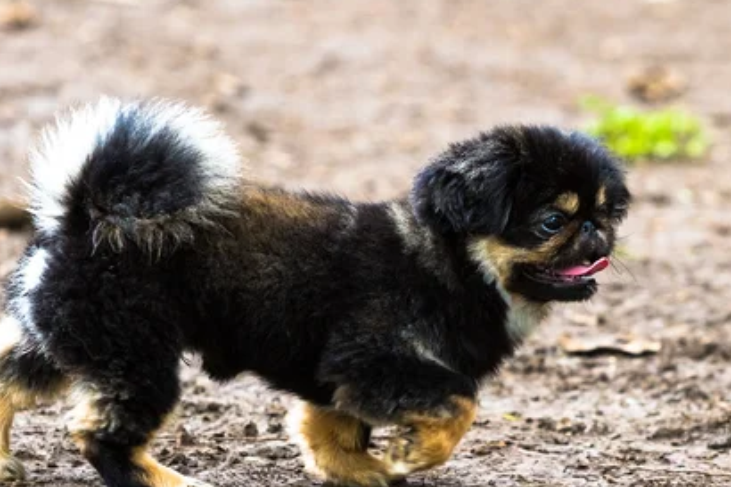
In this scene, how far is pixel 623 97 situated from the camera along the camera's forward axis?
13.3 m

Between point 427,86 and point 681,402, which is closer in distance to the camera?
point 681,402

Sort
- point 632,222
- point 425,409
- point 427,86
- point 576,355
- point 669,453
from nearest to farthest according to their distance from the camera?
point 425,409 < point 669,453 < point 576,355 < point 632,222 < point 427,86

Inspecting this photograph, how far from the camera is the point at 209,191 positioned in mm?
5875

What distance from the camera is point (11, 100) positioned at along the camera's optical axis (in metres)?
11.9

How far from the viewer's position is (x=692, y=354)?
8.27 m

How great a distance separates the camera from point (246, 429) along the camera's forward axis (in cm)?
693

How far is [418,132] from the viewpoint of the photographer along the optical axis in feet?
40.6

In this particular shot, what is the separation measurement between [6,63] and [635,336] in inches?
241

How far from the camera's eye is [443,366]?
5861 mm

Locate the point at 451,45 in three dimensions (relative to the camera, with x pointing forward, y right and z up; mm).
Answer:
(14441, 760, 1740)

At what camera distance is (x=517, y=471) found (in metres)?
6.48

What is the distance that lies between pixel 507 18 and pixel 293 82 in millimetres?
2854

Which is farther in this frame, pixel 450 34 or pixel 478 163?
pixel 450 34

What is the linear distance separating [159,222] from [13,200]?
4.08 metres

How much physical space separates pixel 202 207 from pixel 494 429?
193 centimetres

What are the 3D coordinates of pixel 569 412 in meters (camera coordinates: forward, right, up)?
(7.43, 0.93, -0.77)

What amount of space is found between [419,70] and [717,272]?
4733 mm

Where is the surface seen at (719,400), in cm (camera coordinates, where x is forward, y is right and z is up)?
(762, 165, -73)

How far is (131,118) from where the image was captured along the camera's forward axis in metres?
5.93

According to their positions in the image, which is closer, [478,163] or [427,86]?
[478,163]

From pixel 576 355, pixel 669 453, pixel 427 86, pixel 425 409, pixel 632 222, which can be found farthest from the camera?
pixel 427 86

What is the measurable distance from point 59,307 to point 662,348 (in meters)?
3.66
